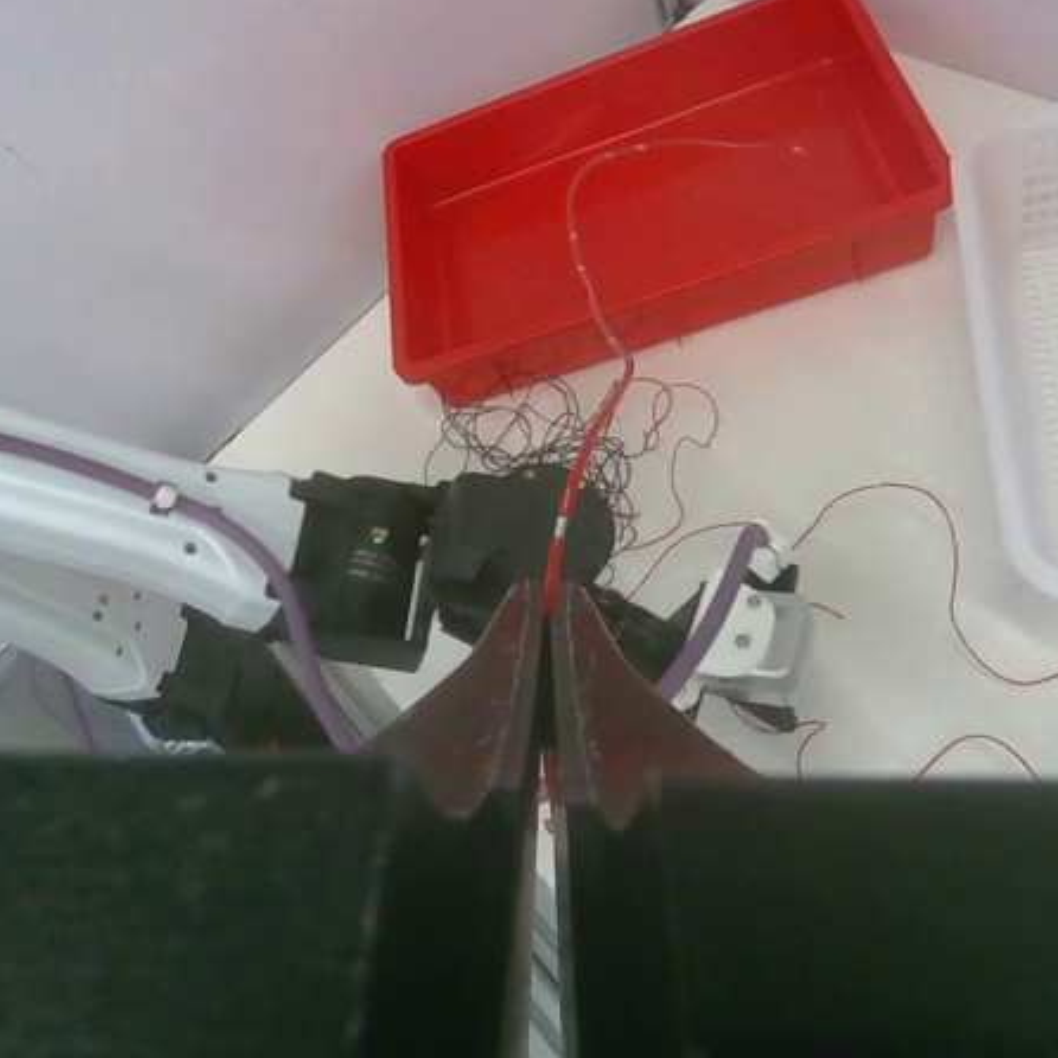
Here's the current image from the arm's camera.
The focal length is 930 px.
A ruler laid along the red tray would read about 44 centimeters.
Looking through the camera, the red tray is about 80 centimeters away.
